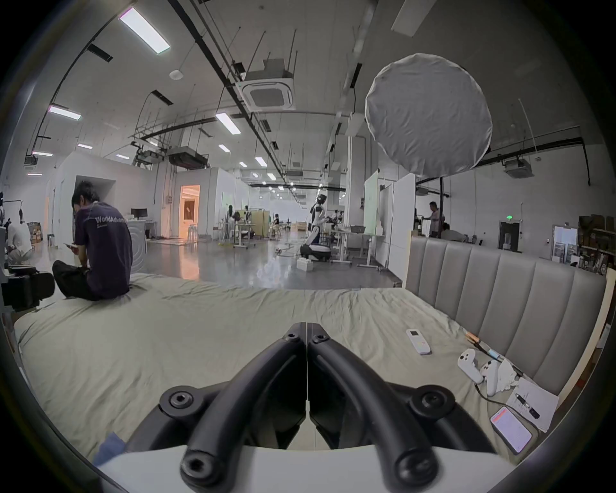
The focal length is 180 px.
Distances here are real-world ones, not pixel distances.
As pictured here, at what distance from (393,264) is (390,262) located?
0.473 ft

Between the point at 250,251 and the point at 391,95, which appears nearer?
the point at 391,95

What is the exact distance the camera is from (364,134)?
18.233ft

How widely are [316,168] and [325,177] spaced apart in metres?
0.812

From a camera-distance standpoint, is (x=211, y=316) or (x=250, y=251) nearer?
(x=211, y=316)

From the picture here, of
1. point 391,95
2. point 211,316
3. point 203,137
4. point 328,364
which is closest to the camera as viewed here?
point 328,364

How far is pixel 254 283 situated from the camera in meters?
2.553

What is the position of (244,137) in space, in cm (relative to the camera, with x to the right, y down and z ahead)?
(-251.0, -433.7, 612.7)

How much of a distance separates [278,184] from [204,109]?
410.8 cm

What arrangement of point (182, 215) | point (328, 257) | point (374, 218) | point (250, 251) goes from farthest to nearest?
point (182, 215) → point (250, 251) → point (328, 257) → point (374, 218)

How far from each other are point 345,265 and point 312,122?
17.934 feet

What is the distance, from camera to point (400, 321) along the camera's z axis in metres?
0.670

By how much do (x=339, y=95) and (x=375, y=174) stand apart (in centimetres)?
304.8

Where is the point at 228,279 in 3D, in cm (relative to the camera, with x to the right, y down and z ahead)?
(-123.3, 49.9, 262.7)

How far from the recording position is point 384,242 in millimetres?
3784

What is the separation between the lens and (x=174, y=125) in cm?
434.8

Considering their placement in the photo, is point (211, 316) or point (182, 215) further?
point (182, 215)

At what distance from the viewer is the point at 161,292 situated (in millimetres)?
762

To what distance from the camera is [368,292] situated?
1.036 m

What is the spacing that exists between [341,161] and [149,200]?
809.1 centimetres

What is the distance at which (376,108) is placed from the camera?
0.901 m

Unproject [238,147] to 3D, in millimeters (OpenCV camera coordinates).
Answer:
(-3017, -4302, 6783)

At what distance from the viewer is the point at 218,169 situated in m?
6.410
